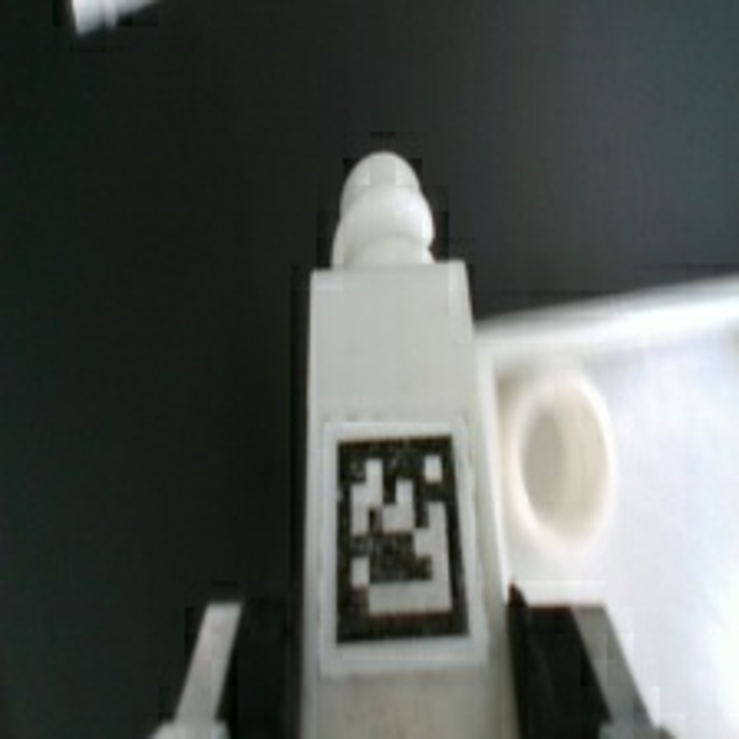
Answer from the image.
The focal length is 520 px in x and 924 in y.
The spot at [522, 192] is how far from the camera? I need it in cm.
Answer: around 19.0 cm
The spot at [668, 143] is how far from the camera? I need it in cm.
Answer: around 19.4 cm
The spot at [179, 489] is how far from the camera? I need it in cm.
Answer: around 17.7 cm
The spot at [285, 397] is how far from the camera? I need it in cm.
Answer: around 18.1 cm
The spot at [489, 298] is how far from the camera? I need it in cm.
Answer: around 18.7 cm
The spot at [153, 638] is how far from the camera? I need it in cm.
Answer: around 17.4 cm
